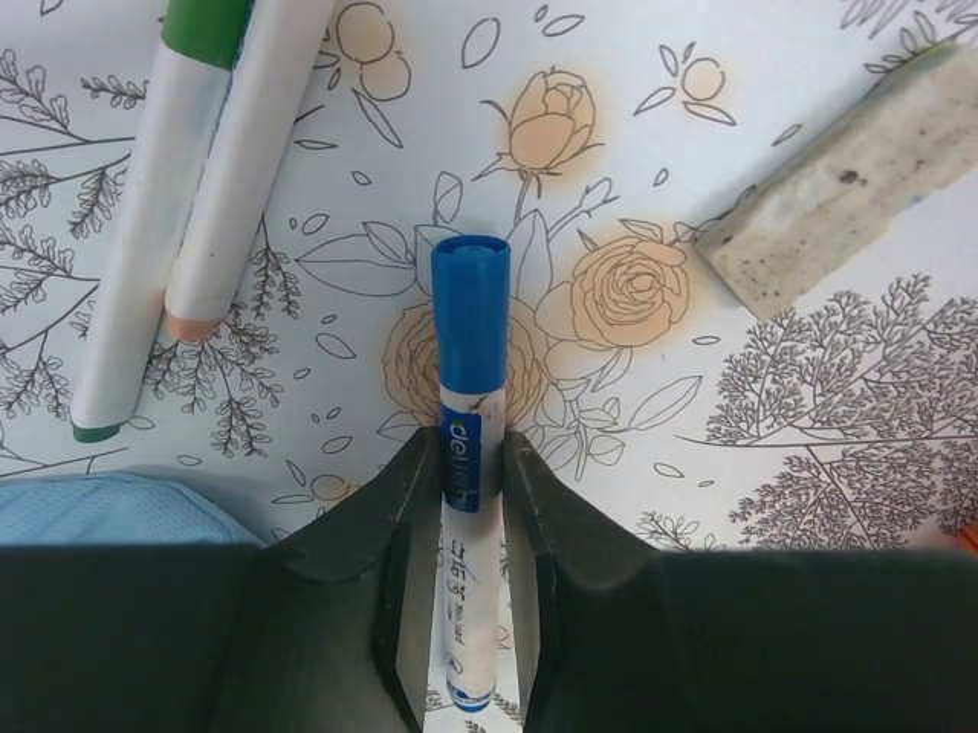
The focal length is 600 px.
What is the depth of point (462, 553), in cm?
15.0
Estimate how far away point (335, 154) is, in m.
0.120
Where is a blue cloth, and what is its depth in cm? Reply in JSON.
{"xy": [100, 507], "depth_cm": 14.7}
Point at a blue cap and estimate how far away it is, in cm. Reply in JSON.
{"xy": [469, 266], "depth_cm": 11.2}
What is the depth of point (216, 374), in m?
0.144
